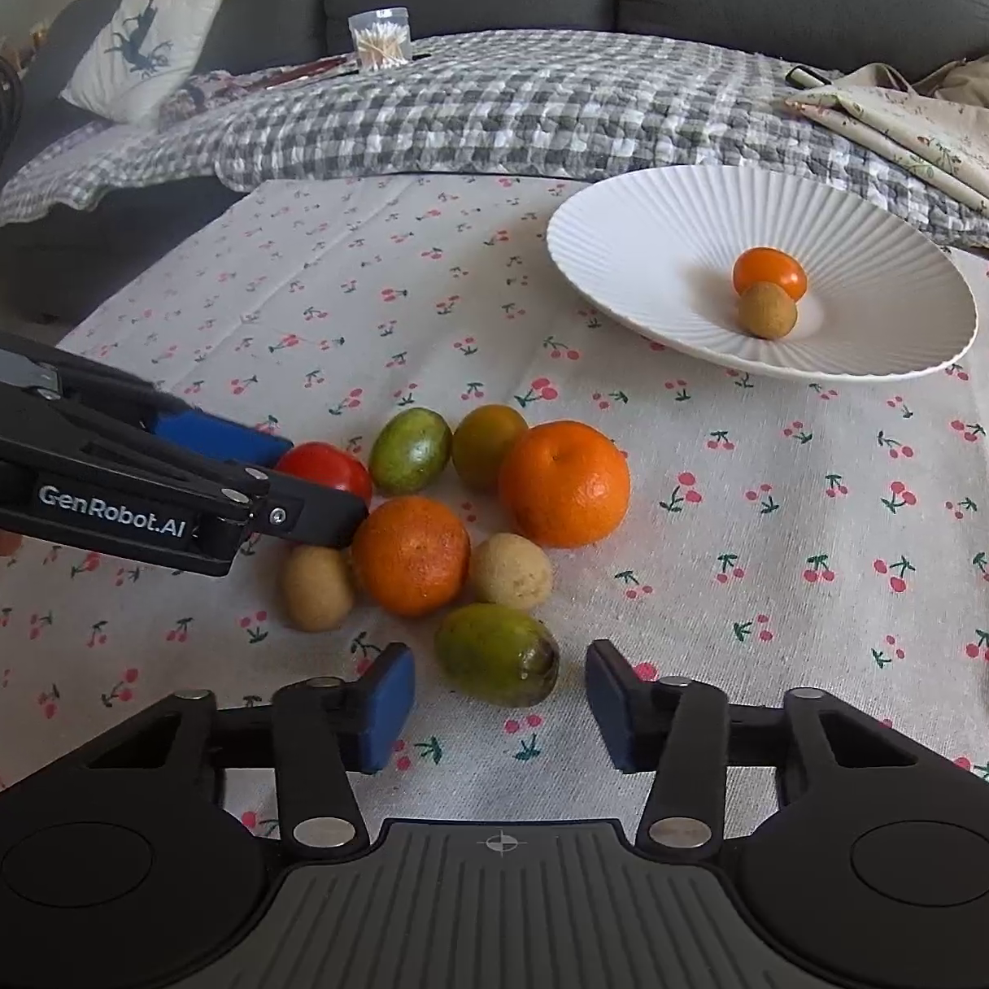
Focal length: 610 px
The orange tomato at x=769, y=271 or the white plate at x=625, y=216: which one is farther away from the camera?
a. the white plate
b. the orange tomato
a. the white plate
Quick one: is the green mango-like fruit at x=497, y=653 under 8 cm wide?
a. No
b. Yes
b. Yes
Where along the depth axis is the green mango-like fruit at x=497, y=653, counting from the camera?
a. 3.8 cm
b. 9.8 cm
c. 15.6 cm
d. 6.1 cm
c. 15.6 cm
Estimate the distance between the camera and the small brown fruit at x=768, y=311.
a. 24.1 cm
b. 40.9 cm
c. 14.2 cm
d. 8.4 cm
a. 24.1 cm
